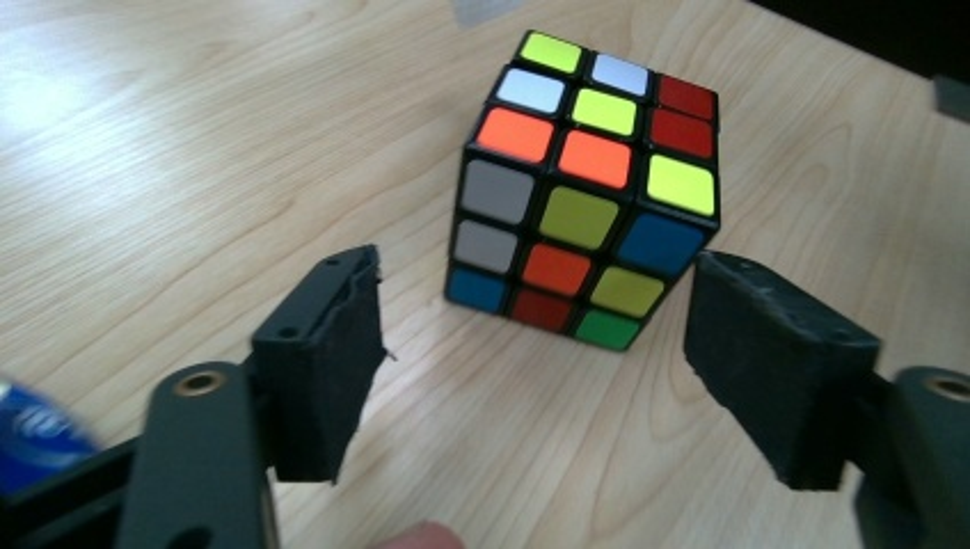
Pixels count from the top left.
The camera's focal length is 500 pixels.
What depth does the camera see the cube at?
~0.109 m
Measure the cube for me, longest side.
~0.078 m
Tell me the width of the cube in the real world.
~0.054 m
